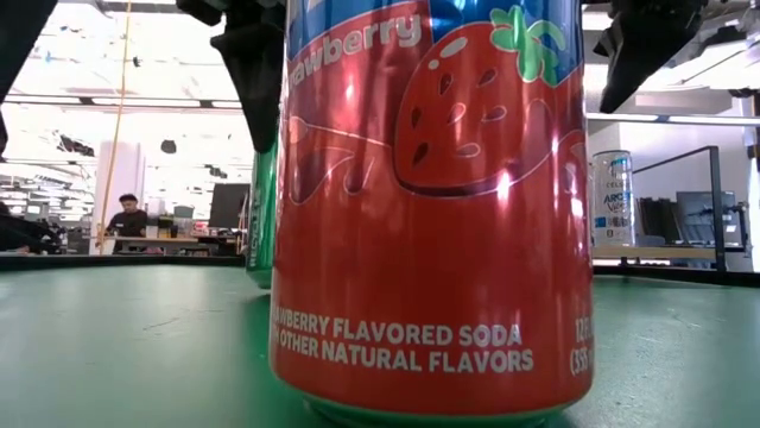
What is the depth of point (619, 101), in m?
0.337
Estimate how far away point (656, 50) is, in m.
0.317
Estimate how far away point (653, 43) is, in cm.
32.0
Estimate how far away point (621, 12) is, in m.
0.311
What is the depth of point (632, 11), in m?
0.304
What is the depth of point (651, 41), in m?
0.320
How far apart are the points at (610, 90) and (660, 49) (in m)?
0.044
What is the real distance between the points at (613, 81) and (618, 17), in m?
0.050
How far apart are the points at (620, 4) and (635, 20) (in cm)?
5.9
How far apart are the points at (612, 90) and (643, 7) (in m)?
0.064
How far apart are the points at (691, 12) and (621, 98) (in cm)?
7.2
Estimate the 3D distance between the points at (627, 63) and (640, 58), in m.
0.010
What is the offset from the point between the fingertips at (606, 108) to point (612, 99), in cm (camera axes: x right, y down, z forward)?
0.0, -0.6, -0.9
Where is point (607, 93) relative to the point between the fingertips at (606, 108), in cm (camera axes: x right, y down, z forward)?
-0.4, -1.1, -0.9
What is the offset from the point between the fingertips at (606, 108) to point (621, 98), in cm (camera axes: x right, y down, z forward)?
0.6, -0.6, -1.2
